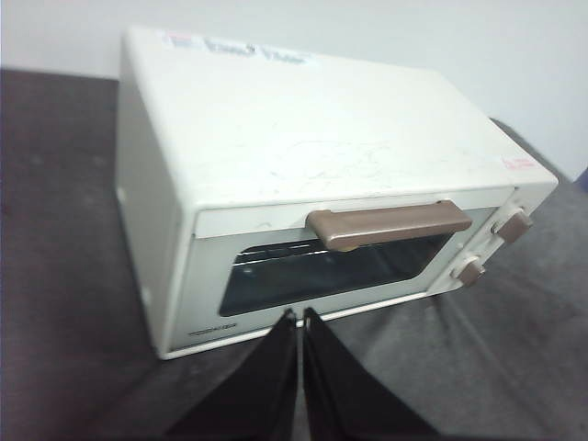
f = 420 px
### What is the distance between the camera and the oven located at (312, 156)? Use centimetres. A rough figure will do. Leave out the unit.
30

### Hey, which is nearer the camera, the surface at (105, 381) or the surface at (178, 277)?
surface at (178, 277)

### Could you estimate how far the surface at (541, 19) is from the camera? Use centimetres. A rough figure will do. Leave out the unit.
87

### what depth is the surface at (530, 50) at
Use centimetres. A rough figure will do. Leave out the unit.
93

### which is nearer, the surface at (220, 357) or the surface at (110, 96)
surface at (220, 357)

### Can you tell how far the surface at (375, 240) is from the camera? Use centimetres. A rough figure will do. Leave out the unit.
28

